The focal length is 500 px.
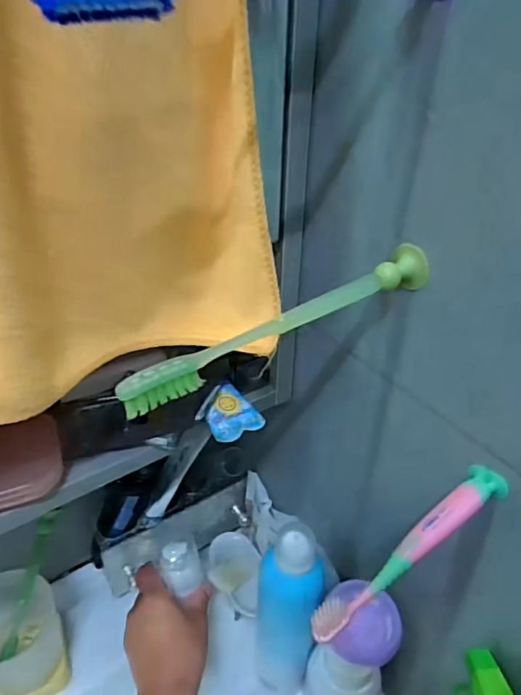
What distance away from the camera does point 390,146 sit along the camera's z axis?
0.942 ft

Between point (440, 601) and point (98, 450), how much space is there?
28.9cm

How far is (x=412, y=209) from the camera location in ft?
0.95

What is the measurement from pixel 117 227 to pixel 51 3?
13.5 cm

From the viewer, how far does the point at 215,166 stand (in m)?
0.28

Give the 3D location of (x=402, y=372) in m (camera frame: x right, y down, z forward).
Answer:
(0.096, 0.017, 0.338)

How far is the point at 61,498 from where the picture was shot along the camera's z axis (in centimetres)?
36.3

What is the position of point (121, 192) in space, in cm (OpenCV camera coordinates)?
(-7.2, -8.0, 25.8)

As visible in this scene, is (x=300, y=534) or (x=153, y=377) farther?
(x=300, y=534)

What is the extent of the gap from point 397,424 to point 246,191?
0.20 m

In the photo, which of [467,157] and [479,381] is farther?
[479,381]

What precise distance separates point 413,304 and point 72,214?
0.663 ft

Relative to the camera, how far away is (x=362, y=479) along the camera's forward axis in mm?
421

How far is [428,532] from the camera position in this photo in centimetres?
28.0

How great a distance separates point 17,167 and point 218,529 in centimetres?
51.9

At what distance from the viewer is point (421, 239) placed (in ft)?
0.95

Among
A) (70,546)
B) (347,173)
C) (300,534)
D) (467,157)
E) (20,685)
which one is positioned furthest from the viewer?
(70,546)

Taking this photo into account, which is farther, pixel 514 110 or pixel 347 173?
pixel 347 173

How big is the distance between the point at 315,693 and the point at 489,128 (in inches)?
19.71

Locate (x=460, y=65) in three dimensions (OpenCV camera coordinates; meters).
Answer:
(0.096, -0.135, 0.238)

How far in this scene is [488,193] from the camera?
24.6 centimetres

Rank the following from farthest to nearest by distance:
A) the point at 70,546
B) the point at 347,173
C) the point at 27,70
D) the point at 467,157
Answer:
the point at 70,546
the point at 347,173
the point at 467,157
the point at 27,70

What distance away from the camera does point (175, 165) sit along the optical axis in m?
0.26
